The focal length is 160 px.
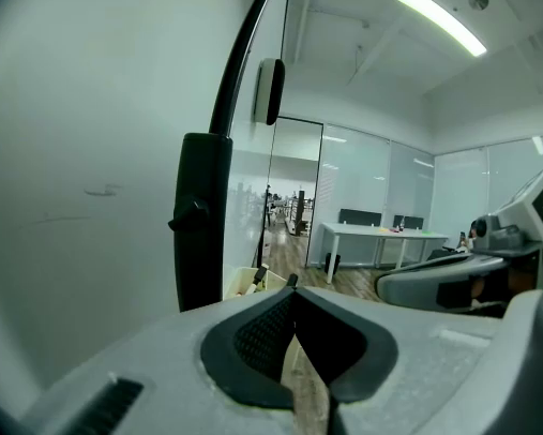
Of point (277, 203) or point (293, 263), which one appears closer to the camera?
point (293, 263)

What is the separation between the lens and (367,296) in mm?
1744

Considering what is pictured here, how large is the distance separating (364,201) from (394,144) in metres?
1.30

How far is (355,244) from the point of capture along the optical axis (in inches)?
98.56

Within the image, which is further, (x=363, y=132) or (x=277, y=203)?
(x=277, y=203)

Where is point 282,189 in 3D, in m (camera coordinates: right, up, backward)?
(0.205, 0.560, -3.140)

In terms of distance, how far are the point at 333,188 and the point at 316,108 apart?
138.1 centimetres

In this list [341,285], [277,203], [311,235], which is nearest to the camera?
[341,285]

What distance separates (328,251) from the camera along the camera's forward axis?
2472 mm

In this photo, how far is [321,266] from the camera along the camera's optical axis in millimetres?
2541

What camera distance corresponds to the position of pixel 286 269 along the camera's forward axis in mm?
2442

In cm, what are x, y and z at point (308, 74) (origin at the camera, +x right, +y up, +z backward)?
(58.4, 253.0, -220.8)

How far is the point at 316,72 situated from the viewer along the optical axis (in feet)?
7.20

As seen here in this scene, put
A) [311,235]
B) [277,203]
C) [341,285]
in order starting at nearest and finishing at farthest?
[341,285]
[311,235]
[277,203]

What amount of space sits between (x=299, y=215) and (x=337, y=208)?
93.5 cm

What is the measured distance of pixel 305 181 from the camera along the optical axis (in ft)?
10.04

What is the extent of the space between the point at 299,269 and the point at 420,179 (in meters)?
2.95

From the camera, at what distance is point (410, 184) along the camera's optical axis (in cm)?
237.7

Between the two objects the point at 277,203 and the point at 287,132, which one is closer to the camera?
the point at 287,132

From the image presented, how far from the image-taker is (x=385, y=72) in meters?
1.96

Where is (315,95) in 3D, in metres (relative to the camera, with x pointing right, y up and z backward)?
(0.692, 2.073, -2.261)

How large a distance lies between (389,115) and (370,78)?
838 millimetres

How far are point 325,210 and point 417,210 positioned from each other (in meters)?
1.99
